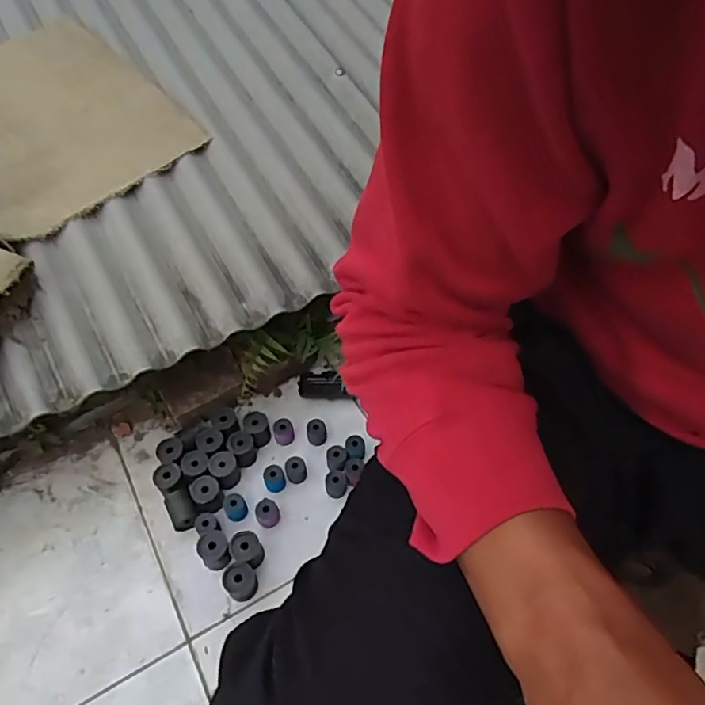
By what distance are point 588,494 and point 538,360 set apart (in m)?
0.109

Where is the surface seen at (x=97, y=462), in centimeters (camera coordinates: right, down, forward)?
(-43.5, 18.7, 94.8)

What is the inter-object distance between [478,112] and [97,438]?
3.098ft

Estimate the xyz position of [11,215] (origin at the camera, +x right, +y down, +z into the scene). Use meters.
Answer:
(-0.552, -0.221, 0.902)

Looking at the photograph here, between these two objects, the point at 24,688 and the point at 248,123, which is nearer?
the point at 24,688

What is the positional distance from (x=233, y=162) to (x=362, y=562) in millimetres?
888

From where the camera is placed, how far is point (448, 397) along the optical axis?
311mm

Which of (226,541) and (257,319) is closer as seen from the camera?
(226,541)

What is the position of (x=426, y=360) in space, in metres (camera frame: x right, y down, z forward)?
(0.043, 0.005, 0.325)

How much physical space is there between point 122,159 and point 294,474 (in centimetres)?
66.9

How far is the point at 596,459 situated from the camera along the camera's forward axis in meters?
0.419

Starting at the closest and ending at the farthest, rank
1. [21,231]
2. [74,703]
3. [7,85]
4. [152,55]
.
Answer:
[74,703]
[21,231]
[7,85]
[152,55]

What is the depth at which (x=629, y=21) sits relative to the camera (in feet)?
0.593

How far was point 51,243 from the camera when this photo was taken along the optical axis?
2.998ft

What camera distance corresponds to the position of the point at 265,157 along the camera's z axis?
106.5 cm

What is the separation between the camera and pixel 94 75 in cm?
106.9

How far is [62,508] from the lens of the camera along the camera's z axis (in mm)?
900

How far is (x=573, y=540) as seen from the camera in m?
0.253

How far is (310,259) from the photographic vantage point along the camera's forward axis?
98.2 centimetres

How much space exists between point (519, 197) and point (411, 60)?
0.078 metres

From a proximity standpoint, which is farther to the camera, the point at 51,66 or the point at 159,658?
the point at 51,66

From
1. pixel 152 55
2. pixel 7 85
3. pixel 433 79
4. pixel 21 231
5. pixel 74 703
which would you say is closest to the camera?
pixel 433 79

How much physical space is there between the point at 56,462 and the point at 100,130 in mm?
610
